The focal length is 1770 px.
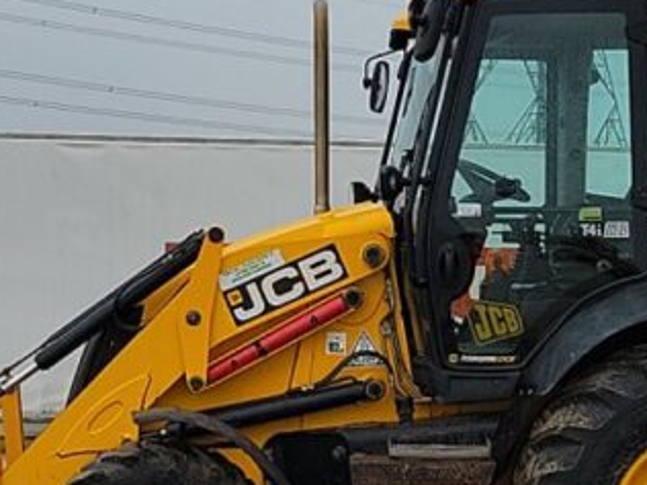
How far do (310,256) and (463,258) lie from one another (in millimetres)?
577

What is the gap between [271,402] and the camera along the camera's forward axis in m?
6.58

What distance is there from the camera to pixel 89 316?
6719mm

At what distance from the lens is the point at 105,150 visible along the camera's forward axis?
14.5 m

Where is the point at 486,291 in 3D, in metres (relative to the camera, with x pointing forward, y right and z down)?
(6.46, 0.59, 0.18)

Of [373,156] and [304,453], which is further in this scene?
[373,156]

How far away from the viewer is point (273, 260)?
657 centimetres

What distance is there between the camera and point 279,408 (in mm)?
6550

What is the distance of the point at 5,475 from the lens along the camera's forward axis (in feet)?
21.0

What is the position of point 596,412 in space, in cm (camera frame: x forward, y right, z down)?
(611, 95, 59)

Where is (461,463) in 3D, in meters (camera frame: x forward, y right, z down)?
(6.30, 0.49, 0.79)

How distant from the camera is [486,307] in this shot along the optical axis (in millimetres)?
6457

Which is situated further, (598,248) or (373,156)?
(373,156)

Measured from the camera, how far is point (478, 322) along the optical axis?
6.46 m

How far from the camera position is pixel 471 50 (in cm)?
647

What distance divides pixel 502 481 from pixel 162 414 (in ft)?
4.20

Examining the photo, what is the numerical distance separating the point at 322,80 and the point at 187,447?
158 cm

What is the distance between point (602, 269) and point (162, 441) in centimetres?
173

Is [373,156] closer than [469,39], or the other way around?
[469,39]

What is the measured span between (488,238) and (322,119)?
918mm

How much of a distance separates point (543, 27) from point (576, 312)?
1.05 meters
